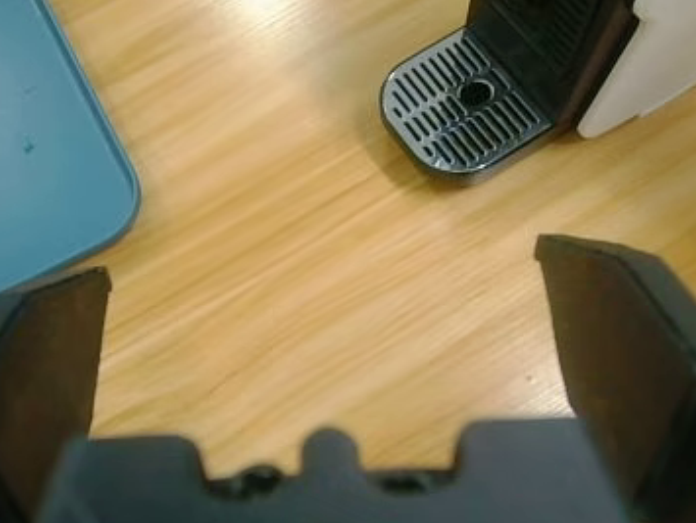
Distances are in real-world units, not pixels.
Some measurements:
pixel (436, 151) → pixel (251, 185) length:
0.109 m
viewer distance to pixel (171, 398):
0.302 m
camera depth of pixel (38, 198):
0.345 m
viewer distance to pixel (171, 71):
0.380 m
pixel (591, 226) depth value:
0.340 m
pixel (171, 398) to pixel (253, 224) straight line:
0.110 m
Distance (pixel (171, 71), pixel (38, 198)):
0.116 m
